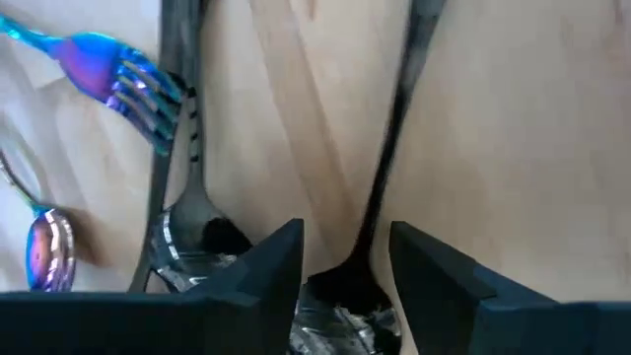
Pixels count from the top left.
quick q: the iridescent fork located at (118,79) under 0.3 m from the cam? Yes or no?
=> Yes
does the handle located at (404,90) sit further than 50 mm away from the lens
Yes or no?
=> Yes
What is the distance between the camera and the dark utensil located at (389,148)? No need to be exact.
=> 11 cm
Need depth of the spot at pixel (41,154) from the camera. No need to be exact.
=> 14 cm
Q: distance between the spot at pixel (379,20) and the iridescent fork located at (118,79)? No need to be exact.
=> 10 cm
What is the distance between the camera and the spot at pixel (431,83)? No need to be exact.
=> 10 cm
